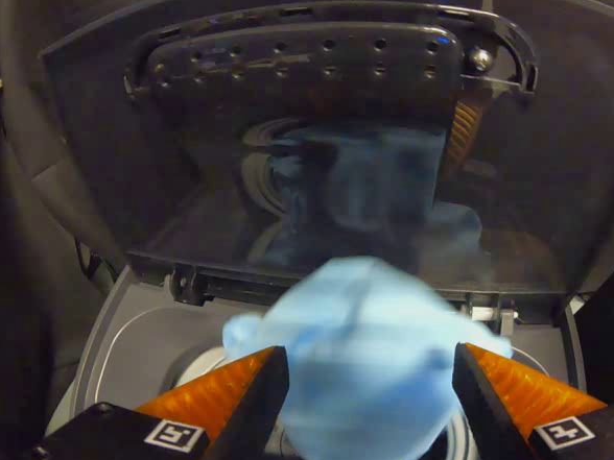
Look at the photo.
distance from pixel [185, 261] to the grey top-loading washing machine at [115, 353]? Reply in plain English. Between pixel [185, 261] and the grey top-loading washing machine at [115, 353], the distance is 114 mm.
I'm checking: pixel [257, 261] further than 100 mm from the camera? Yes
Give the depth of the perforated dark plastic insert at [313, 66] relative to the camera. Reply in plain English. The camera depth at the perforated dark plastic insert at [313, 66] is 123 mm.
